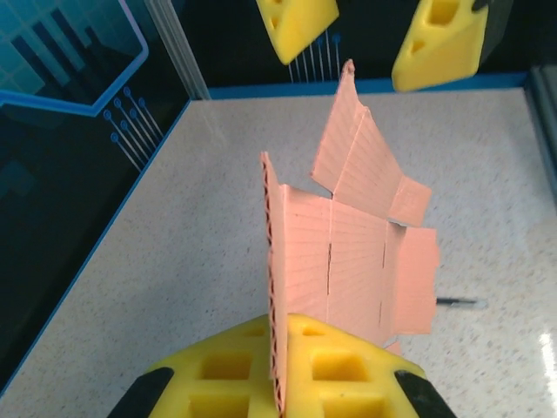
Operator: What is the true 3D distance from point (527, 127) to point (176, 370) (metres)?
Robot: Estimated: 0.670m.
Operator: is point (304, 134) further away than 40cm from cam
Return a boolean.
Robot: True
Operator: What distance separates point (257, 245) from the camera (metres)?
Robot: Around 0.525m.
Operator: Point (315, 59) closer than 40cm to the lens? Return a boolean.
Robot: False
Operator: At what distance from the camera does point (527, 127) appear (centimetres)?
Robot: Estimated at 55.1cm.
